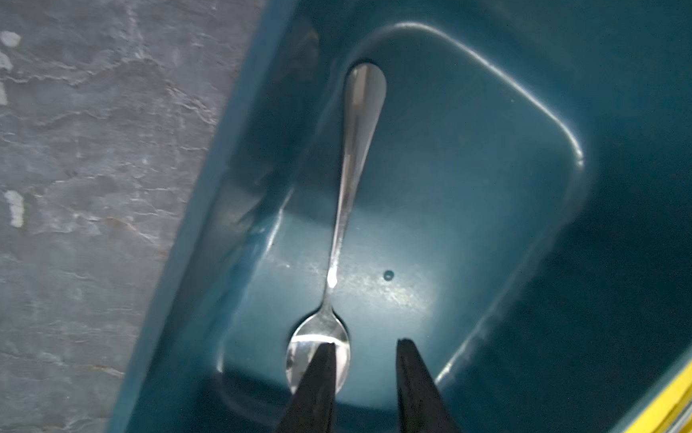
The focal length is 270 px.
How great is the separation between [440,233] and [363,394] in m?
0.110

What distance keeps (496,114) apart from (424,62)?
4.3cm

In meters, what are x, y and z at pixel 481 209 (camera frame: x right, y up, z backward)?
(0.072, 0.004, -0.139)

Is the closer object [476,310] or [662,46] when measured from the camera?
[662,46]

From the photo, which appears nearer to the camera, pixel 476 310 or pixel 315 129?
pixel 315 129

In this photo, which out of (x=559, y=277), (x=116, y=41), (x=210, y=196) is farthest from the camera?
(x=559, y=277)

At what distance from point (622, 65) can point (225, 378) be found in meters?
0.229

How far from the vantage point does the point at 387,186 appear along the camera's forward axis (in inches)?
5.25

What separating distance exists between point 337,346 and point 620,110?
0.565ft

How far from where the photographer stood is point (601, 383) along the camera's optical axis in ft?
0.345

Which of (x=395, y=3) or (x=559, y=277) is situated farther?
(x=559, y=277)

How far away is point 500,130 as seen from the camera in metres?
0.126

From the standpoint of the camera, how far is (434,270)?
15.0 cm

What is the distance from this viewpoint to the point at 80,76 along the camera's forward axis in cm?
11.7

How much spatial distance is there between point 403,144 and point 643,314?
0.375 ft

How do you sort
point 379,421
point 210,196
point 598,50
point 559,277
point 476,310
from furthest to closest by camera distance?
point 379,421 > point 476,310 > point 559,277 > point 598,50 > point 210,196

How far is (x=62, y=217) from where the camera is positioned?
0.136m

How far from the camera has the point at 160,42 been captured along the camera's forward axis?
0.114 metres

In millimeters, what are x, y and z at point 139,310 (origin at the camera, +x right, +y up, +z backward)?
(-110, -47, -153)

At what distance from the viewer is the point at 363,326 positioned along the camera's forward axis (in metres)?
0.160

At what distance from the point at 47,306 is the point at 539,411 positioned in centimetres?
24.9

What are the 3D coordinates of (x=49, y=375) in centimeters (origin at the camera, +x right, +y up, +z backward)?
(-16.6, -8.3, -16.5)

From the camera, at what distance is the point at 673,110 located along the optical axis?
0.285 ft
